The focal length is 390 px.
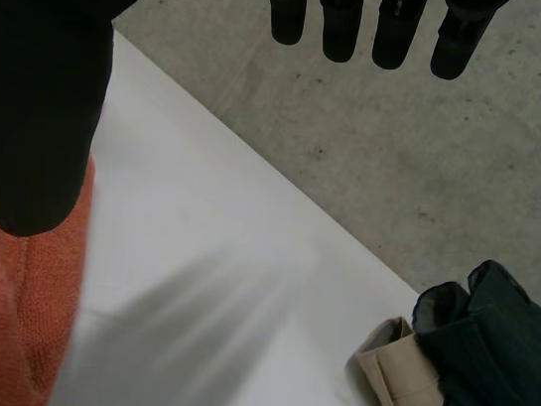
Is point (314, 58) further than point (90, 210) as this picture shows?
Yes

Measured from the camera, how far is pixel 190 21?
72.6 centimetres

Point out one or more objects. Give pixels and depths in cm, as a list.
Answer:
- dark garment [509, 361]: 25.8 cm

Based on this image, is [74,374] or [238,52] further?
[238,52]

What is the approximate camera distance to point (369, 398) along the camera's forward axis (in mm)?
345

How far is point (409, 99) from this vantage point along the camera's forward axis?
621 millimetres

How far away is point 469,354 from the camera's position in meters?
0.272

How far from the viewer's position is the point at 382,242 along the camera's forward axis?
26.69 inches

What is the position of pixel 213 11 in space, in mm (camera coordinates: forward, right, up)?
(706, -103, 350)

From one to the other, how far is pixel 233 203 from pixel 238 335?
204 mm

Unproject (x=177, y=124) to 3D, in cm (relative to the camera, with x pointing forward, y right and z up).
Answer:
(57.0, -13.7, 11.5)

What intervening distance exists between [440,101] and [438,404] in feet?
1.526

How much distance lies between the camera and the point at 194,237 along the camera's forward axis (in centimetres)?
36.8

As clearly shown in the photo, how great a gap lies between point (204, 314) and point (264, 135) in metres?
0.469

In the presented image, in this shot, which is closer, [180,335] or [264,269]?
[180,335]

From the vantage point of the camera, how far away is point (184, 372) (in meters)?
0.247

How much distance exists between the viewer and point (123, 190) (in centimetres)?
35.8

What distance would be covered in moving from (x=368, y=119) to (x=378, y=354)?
1.420 ft
